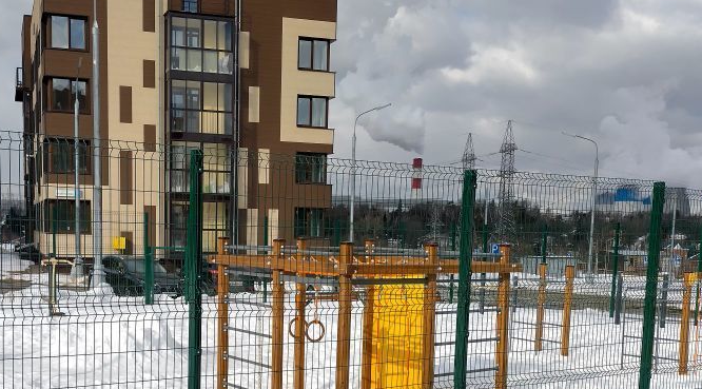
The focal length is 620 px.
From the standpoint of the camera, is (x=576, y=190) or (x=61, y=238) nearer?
(x=61, y=238)

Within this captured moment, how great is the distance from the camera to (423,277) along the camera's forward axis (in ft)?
21.9

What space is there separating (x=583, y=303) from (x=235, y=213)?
10.2m

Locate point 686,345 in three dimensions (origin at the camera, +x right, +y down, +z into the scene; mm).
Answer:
(4800, 2177, 9462)

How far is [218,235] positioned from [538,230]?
4.09 metres

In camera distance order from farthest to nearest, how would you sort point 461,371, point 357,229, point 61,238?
point 357,229, point 461,371, point 61,238

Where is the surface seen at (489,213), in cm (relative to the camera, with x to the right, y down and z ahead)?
(141, 20, 661)

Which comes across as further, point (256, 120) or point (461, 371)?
point (256, 120)

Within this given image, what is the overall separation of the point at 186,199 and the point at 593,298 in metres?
7.40

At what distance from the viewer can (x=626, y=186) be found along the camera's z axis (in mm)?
6808

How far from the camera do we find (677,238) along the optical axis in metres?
7.88

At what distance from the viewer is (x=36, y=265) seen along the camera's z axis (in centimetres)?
460

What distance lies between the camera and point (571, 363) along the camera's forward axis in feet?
33.1

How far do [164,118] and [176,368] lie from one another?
21171 millimetres

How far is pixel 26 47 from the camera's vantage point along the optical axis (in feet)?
139

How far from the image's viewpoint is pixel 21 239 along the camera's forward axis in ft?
14.9

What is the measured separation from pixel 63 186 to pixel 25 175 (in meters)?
0.42

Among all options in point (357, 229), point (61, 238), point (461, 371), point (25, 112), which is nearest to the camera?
point (61, 238)

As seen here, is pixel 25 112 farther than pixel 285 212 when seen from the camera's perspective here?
Yes

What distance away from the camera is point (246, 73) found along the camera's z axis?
3004cm

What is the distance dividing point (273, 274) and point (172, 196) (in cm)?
184

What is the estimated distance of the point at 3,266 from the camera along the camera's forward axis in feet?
14.6

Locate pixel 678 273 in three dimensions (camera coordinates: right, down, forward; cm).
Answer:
(443, 108, 896)
